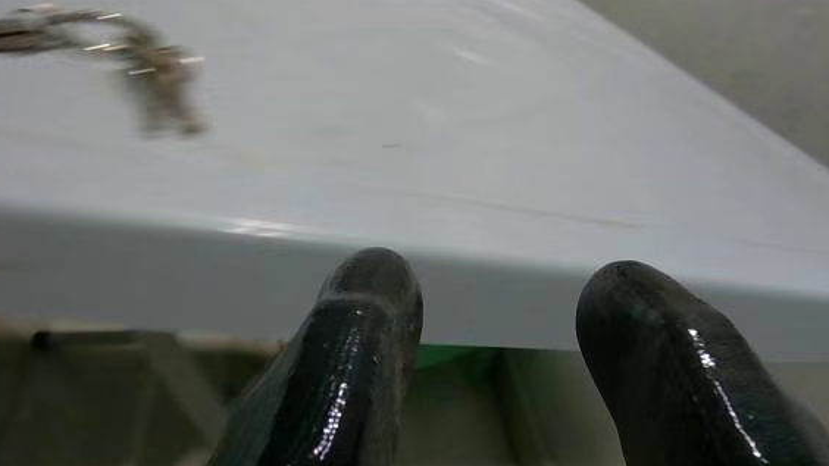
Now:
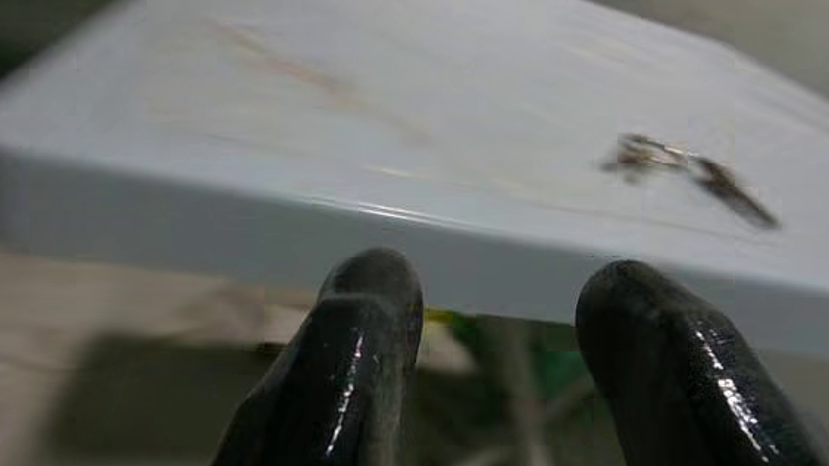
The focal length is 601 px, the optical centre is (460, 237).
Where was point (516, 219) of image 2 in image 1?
out of view
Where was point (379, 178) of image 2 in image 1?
out of view
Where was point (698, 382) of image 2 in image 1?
on the gripper
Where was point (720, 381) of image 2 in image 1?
on the gripper
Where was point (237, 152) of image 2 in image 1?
out of view
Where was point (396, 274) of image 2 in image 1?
on the gripper
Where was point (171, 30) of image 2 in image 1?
out of view
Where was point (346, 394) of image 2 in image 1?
on the gripper
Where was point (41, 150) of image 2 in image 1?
out of view
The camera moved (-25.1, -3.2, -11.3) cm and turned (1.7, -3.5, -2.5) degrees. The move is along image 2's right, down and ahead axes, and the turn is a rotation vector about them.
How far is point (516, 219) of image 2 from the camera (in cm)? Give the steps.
Same point in image 1: out of view, so can't triangulate
Depth by eye ≈ 25.7 cm
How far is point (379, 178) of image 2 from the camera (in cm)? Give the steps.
Same point in image 1: out of view, so can't triangulate
Depth by eye ≈ 25.1 cm
